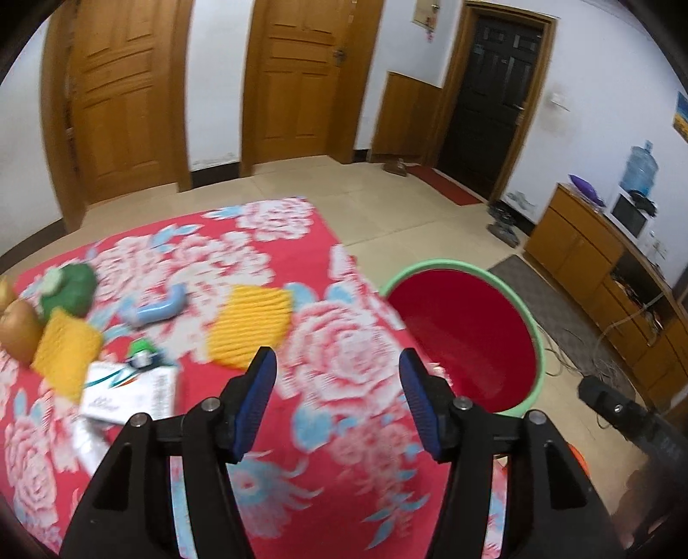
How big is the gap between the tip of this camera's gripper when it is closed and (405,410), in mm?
100

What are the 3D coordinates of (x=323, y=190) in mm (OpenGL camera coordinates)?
(-119, 621, -1665)

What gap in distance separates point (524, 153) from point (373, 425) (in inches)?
94.04

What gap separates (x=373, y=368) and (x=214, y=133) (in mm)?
1729

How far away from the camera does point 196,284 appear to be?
0.806 ft

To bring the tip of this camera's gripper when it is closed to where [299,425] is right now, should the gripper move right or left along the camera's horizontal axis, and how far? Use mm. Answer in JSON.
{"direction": "left", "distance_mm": 29}

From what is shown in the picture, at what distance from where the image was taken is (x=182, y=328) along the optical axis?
20.6cm

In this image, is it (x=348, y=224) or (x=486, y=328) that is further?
(x=348, y=224)

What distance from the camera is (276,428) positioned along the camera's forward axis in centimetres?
16.4

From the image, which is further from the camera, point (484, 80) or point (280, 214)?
point (484, 80)

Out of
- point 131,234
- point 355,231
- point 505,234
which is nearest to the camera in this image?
point 131,234

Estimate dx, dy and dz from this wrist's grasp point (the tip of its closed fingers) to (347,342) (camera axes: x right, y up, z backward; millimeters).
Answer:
(6, -15, -97)

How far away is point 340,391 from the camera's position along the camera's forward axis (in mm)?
194

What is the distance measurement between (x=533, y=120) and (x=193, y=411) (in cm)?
250.0

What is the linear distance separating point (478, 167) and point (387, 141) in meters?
0.928

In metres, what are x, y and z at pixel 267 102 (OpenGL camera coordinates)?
(-0.540, 1.337, -1.554)

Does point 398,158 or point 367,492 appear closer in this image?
point 367,492

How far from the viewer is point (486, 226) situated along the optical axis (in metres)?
1.750

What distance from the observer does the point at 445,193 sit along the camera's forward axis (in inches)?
80.18

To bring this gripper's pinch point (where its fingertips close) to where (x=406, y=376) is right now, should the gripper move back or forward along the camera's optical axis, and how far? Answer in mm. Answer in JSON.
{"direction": "back", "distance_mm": 24}

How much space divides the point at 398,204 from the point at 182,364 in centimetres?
169.9

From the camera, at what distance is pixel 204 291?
241 mm

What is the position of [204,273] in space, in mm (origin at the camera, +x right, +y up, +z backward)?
(-147, 12, -259)

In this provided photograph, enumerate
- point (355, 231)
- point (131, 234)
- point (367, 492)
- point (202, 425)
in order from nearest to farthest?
point (202, 425), point (367, 492), point (131, 234), point (355, 231)

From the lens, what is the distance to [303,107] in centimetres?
176.1

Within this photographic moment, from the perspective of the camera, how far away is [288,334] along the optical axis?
0.735 ft

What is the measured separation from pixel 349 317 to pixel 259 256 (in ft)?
0.410
